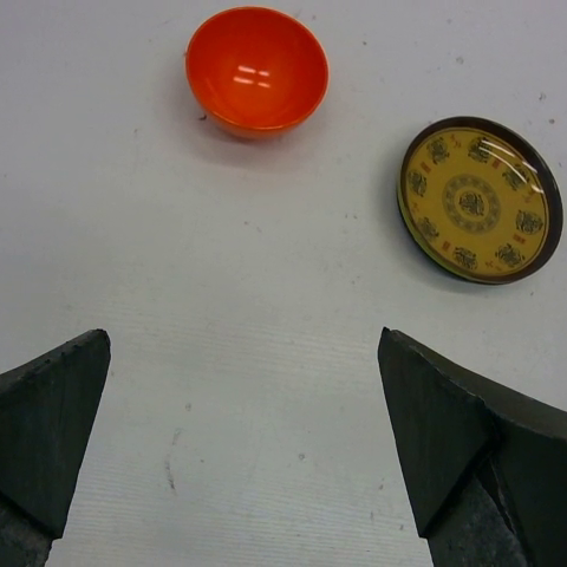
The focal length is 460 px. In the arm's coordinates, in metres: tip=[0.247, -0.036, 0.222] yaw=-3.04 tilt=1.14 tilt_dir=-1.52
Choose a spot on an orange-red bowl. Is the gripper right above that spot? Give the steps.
Orange-red bowl: at (256, 67)
Where the gripper would land: (218, 401)
Offset right in the image ≈ 0.023 m
Offset up in the image ≈ 0.272 m
Image right, in the arm's axes = (cos(yaw), sin(yaw)) = (cos(-3.04), sin(-3.04)) = (-0.995, -0.101)
Image up, in the arm's axes = (-sin(yaw), cos(yaw)) = (0.101, -0.995)
Move = offset right × image right + offset up × image up = 0.023 × (-0.995, -0.101) + 0.272 × (0.101, -0.995) = (0.005, -0.273) m
New position = tip + move = (0.247, -0.036) + (0.005, -0.273) = (0.252, -0.309) m
Distance to move = √(0.005² + (-0.273)²) = 0.273 m
Lined up (within 0.02 m)? 0.273 ≥ 0.02, so no
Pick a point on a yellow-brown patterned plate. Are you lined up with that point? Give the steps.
Yellow-brown patterned plate: at (480, 199)
Where the gripper would land: (218, 401)
Offset right in the image ≈ 0.222 m
Offset up in the image ≈ 0.171 m
Image right, in the arm's axes = (cos(yaw), sin(yaw)) = (cos(-3.04), sin(-3.04)) = (-0.995, -0.101)
Image up, in the arm's axes = (-sin(yaw), cos(yaw)) = (0.101, -0.995)
Move = offset right × image right + offset up × image up = 0.222 × (-0.995, -0.101) + 0.171 × (0.101, -0.995) = (-0.204, -0.193) m
New position = tip + move = (0.247, -0.036) + (-0.204, -0.193) = (0.043, -0.229) m
Distance to move = √((-0.204)² + (-0.193)²) = 0.281 m
Lined up (within 0.02 m)? 0.281 ≥ 0.02, so no
